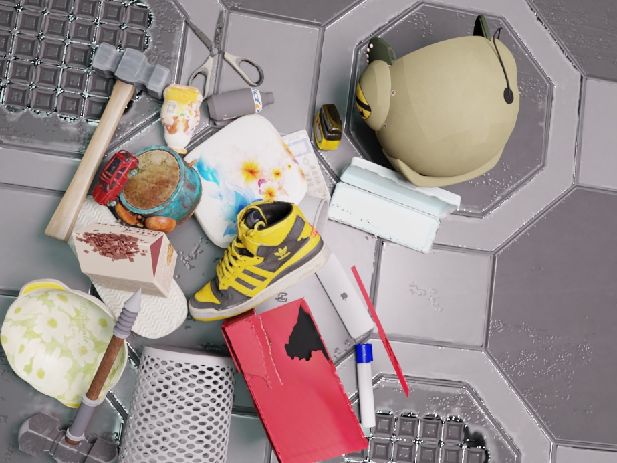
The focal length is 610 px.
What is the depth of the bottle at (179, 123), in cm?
99.4
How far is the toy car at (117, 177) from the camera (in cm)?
92.7
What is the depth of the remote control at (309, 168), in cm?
104.3
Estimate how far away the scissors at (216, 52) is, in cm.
103.5
